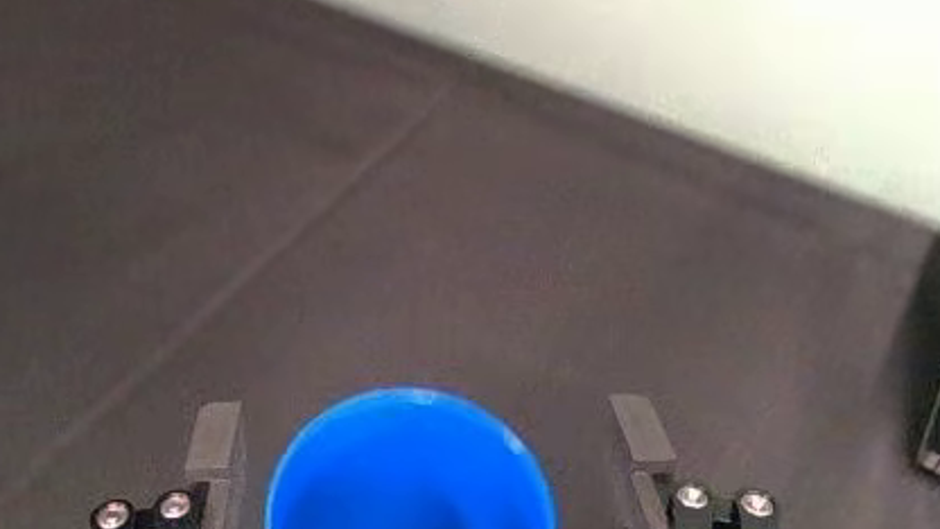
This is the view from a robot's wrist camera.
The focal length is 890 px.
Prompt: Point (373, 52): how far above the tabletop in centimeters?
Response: 0.0

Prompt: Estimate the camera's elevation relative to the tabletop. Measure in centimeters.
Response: 29.0

